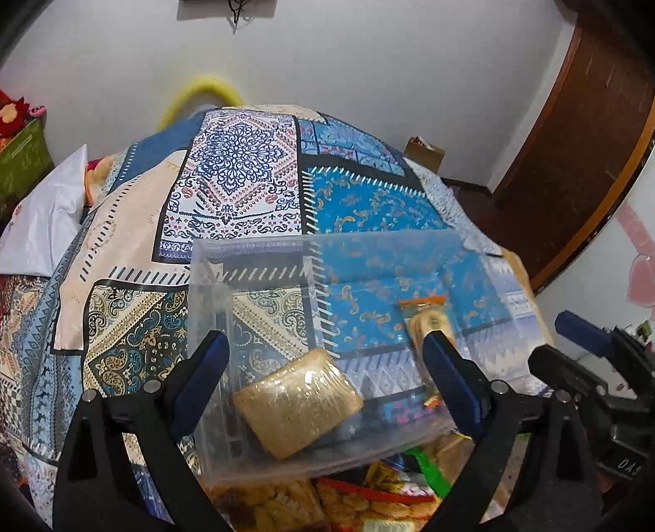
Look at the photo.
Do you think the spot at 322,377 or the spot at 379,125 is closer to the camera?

The spot at 322,377

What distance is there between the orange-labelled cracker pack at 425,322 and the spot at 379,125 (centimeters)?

132.2 cm

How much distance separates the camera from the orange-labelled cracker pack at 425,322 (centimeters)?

21.8 cm

